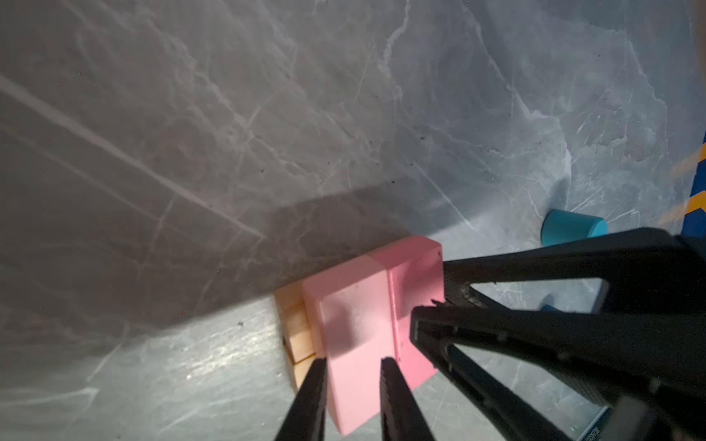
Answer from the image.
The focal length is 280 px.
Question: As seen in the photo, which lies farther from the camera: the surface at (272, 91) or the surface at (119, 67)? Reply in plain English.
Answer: In terms of distance to the camera, between the surface at (272, 91) and the surface at (119, 67) the larger belongs to the surface at (272, 91).

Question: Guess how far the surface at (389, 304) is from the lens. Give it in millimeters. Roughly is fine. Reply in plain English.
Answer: The z-distance from the camera to the surface at (389, 304) is 109 mm.

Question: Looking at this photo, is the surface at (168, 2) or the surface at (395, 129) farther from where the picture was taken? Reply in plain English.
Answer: Given the surface at (168, 2) and the surface at (395, 129), the farther one from the lens is the surface at (395, 129).

